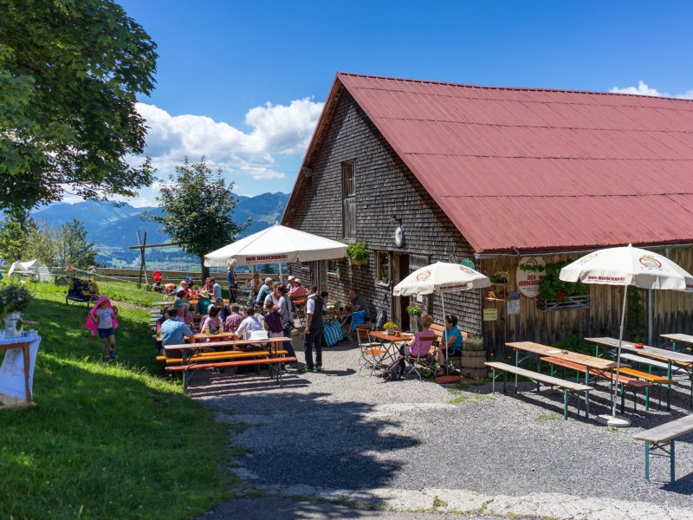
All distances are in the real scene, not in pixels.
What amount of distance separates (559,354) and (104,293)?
18.5 metres

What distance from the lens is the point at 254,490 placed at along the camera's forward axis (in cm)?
601

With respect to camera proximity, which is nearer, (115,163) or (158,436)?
(158,436)

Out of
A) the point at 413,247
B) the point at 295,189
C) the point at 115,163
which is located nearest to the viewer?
the point at 115,163

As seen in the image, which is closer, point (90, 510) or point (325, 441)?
point (90, 510)

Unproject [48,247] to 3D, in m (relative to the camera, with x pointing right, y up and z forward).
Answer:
(-23.55, 0.99, 46.40)

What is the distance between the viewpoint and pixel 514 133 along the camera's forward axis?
54.0 ft

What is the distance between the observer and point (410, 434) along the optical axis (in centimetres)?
799

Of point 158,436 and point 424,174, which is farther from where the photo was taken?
point 424,174

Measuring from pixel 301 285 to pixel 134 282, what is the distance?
47.3 ft

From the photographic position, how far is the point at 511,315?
1212 centimetres

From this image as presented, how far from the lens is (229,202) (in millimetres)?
29476

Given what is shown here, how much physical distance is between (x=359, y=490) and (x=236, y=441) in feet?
7.42

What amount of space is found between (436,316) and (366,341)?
244cm

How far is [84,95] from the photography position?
1077cm

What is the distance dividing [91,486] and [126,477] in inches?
14.7

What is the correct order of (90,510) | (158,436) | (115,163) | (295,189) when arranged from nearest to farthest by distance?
(90,510) < (158,436) < (115,163) < (295,189)

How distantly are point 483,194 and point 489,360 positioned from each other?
3.75m

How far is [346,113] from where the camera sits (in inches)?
722

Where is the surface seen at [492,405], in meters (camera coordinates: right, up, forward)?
(2.40, -2.38, 9.49)

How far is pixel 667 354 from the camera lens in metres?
9.81

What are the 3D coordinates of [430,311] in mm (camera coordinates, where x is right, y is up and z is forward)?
(2060, -1256, 14124)

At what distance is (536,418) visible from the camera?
877 cm
